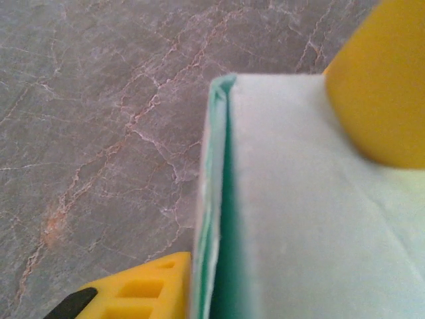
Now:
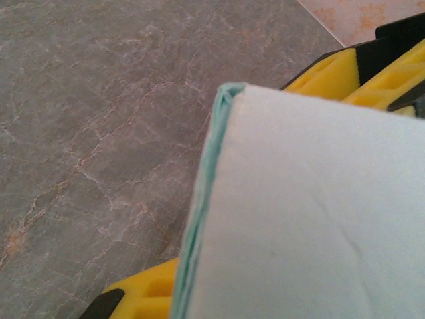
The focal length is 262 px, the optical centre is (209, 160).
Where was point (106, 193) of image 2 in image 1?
[169, 158]
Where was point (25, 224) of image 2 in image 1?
[66, 203]
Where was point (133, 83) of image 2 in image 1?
[198, 14]
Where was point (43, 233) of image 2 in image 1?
[88, 215]
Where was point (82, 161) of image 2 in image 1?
[136, 118]
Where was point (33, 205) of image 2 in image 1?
[76, 177]
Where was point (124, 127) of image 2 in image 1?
[189, 69]
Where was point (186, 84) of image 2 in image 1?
[271, 7]
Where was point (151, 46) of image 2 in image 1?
out of view
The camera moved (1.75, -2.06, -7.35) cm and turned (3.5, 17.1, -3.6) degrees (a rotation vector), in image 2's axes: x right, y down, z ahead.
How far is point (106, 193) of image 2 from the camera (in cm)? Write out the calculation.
Match in image 1: (169, 158)
Lens distortion: small
Corrected for the turn = (169, 158) rotated by (-3.5, -17.1, 3.6) degrees = (82, 169)
Parallax in x = 82 − 106 = -24 px
Pixels from centre = 82 − 209 = -127 px
Depth = (focal length × move right − pixels from centre × move ahead) / parallax = (262 × 1.75 − (-127) × (-7.35)) / (-24) = (458.5 − 933.45) / (-24) = -474.95 / (-24) = 19.8 cm
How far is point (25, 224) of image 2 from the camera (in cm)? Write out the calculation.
Match in image 1: (66, 203)
Lens distortion: small
Corrected for the turn = (66, 203) rotated by (-3.5, -17.1, 3.6) degrees = (-67, 219)
Parallax in x = -67 − 25 = -92 px
Pixels from centre = -67 − 209 = -276 px
Depth = (focal length × move right − pixels from centre × move ahead) / parallax = (262 × 1.75 − (-276) × (-7.35)) / (-92) = (458.5 − 2028.6) / (-92) = -1570.1 / (-92) = 17.1 cm
